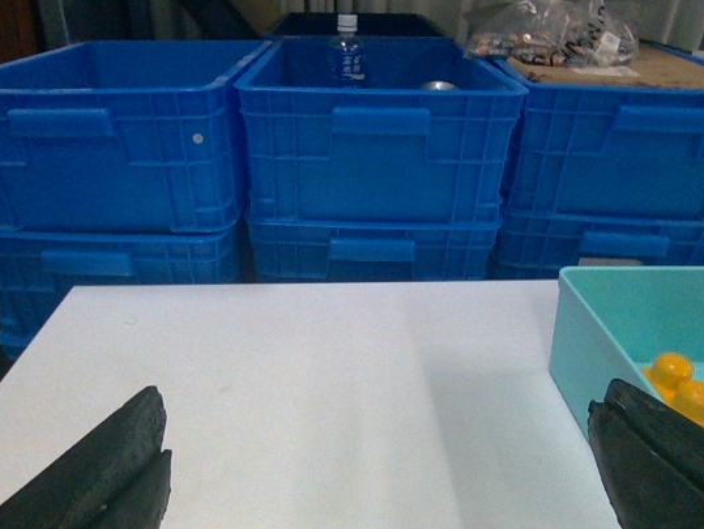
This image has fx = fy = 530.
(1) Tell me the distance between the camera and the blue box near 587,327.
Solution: The distance from the camera to the blue box near 587,327 comes out to 0.395 m.
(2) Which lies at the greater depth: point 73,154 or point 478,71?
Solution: Measured from the camera, the farther of point 73,154 and point 478,71 is point 478,71.
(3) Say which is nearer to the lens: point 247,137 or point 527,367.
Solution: Looking at point 247,137 and point 527,367, the camera sits closer to point 527,367.
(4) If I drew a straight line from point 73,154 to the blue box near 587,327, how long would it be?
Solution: Measured in 3D, the distance from point 73,154 to the blue box near 587,327 is 0.516 m.
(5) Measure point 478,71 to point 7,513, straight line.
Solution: The distance separating point 478,71 and point 7,513 is roughly 0.771 m.
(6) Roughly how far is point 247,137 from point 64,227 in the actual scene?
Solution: Straight-line distance, point 247,137 to point 64,227: 0.233 m.
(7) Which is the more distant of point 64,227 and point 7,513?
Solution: Checking point 64,227 against point 7,513, the farther from the camera turns out to be point 64,227.
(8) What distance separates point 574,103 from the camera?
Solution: Along the camera's viewing axis, point 574,103 is 0.614 m out.
